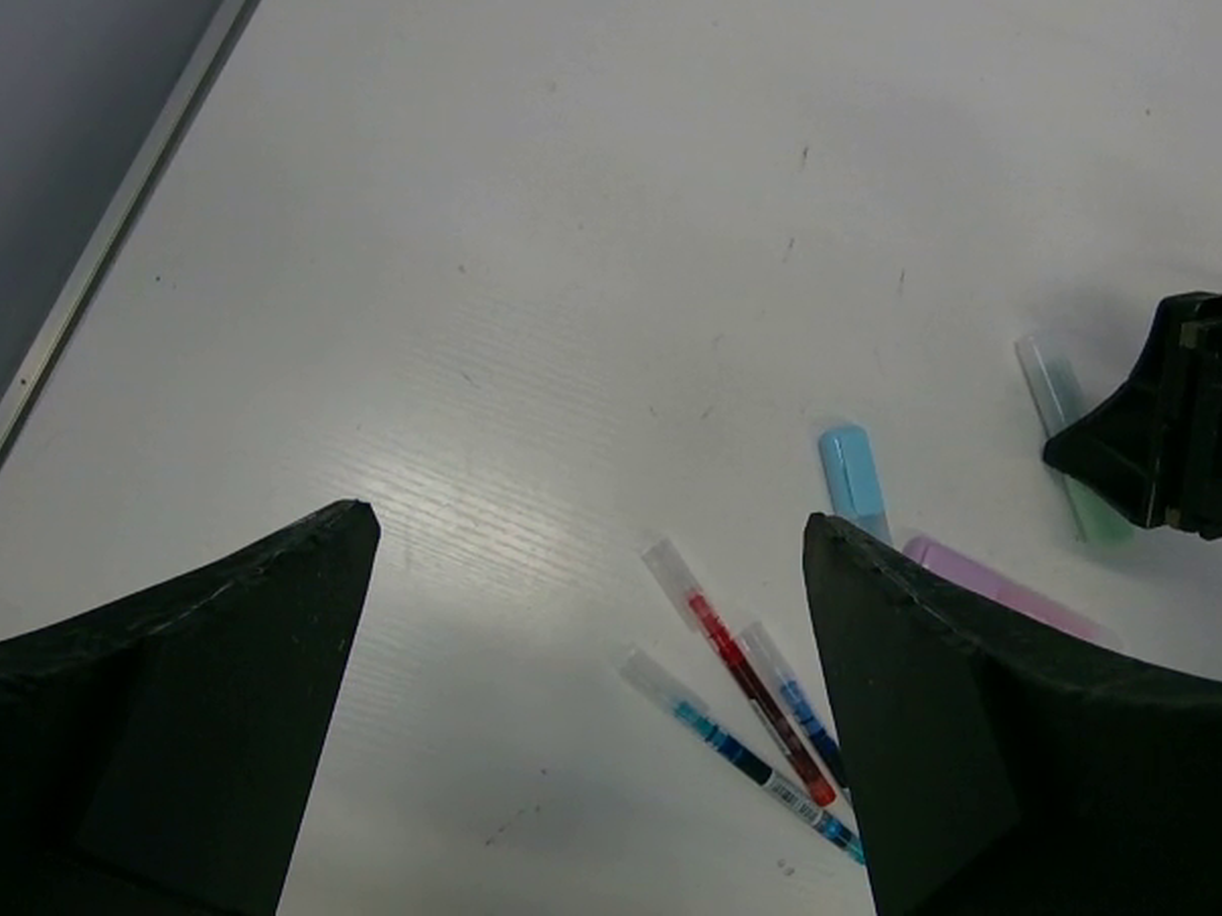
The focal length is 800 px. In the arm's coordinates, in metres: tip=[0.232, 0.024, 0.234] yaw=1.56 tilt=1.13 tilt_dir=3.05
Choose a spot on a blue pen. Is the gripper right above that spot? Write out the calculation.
Blue pen: at (645, 673)
Spot straight below the gripper: (528, 589)
Gap right in the image ≈ 0.054 m
Gap up in the image ≈ -0.037 m
Image right, in the arm's axes = (cos(yaw), sin(yaw)) = (cos(1.56), sin(1.56)) = (0.011, 1.000)
Image up, in the arm's axes = (-sin(yaw), cos(yaw)) = (-1.000, 0.011)
Move = gap right × image right + gap up × image up = 0.054 × (0.011, 1.000) + (-0.037) × (-1.000, 0.011) = (0.038, 0.054) m
Target = tip + move = (0.232, 0.024) + (0.038, 0.054) = (0.270, 0.078) m
Length of the move = √(0.038² + 0.054²) = 0.066 m
Lined up (within 0.02 m)? 0.066 ≥ 0.02, so no
